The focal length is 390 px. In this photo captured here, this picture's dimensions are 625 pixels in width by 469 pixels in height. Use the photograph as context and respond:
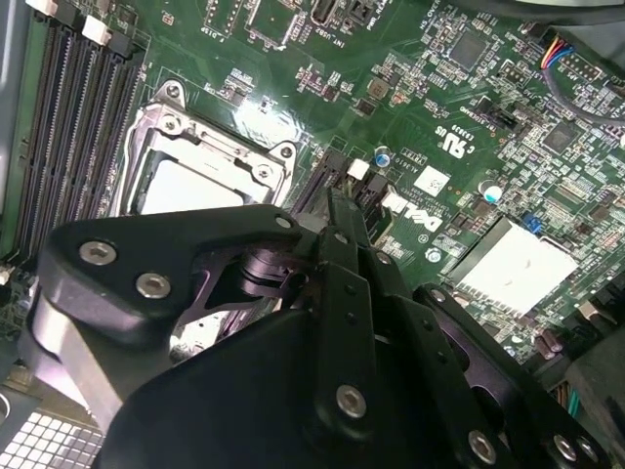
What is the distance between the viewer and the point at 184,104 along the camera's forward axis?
17.1 cm

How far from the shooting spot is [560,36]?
139 millimetres

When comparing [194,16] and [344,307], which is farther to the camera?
[194,16]

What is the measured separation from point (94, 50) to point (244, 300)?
0.13 meters

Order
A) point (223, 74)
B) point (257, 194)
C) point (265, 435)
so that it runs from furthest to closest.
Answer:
point (257, 194), point (223, 74), point (265, 435)

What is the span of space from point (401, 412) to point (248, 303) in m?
0.05

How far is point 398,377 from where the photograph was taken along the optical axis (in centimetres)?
8.5

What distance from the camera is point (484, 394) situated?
104mm

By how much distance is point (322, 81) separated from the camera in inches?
6.46

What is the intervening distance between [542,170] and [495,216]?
0.03 m

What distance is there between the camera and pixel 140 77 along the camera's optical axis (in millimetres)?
167

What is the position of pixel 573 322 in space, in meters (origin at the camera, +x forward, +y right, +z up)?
(0.216, 0.148, -0.052)

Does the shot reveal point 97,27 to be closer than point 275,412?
No

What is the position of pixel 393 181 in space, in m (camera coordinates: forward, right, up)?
(0.185, 0.039, 0.024)

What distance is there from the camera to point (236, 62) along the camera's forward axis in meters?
0.16

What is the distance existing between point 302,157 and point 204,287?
9.8cm

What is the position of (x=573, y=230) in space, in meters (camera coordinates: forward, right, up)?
(0.192, 0.132, 0.001)

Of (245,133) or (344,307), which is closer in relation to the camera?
(344,307)

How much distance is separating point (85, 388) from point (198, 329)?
0.593 ft

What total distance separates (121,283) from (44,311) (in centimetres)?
1.6

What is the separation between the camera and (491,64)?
157 millimetres

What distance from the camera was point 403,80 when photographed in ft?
0.53

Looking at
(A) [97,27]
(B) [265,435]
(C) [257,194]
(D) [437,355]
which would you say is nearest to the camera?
(B) [265,435]
